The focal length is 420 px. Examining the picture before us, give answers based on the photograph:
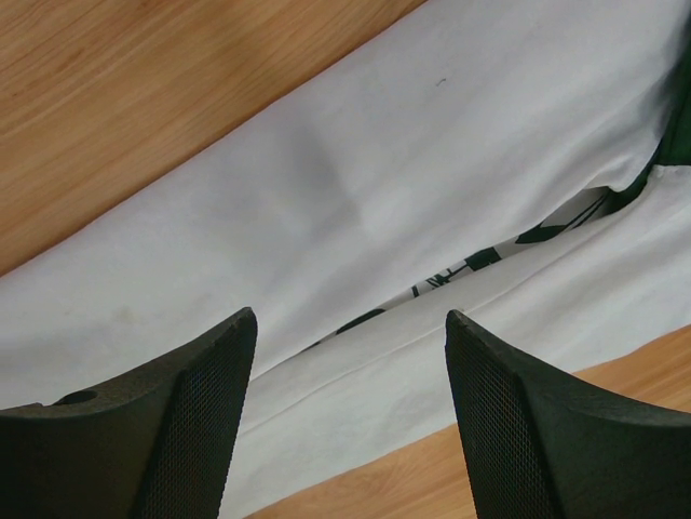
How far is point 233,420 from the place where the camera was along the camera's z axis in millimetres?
119

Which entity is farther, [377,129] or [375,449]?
[375,449]

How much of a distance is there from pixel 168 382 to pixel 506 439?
7.0 centimetres

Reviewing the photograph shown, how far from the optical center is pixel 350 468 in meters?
0.26

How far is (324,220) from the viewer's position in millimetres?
195

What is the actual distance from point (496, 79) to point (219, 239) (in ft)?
0.46

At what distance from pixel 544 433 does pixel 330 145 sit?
0.468 feet

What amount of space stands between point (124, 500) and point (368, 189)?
0.15m

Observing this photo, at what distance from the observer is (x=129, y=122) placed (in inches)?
6.73

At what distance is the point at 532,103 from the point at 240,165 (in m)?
0.13

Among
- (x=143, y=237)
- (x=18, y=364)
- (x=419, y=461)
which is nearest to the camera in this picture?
(x=143, y=237)

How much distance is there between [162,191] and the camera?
180 millimetres

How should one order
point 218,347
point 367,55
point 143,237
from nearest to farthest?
1. point 218,347
2. point 367,55
3. point 143,237

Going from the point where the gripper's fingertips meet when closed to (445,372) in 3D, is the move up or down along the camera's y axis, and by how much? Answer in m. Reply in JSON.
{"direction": "down", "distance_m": 0.042}

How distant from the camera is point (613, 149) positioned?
189mm

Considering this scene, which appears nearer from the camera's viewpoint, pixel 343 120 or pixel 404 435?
pixel 343 120

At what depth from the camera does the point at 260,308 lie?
0.685 ft

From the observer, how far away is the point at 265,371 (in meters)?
0.23

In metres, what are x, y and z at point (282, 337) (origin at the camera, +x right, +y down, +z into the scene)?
(-0.036, 0.039, 0.218)

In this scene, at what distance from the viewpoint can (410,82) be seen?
17.4cm

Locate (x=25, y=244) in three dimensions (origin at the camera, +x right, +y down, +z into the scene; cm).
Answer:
(-14.6, -0.8, 18.6)

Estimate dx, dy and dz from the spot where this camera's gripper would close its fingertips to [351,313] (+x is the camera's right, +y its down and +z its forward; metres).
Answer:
(0.000, 0.005, 0.066)

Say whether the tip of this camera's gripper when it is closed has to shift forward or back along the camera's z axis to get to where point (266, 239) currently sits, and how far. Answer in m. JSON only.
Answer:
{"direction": "forward", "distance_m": 0.046}

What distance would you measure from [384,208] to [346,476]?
0.597ft

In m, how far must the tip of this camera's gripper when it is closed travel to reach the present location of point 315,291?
0.06

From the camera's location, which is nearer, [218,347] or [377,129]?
[218,347]

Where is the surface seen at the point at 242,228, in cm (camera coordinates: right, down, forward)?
(-5.0, -1.5, 19.2)
